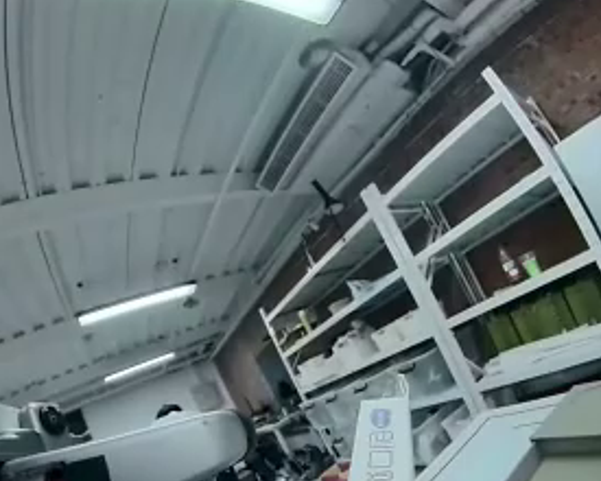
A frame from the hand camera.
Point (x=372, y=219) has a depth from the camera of 2.18 metres.
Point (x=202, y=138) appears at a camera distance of 2.49 metres.
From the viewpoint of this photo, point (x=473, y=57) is 2.10 metres away.
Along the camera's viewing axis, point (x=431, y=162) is 1.77 metres out.
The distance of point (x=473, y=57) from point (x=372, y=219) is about 1.37 metres.
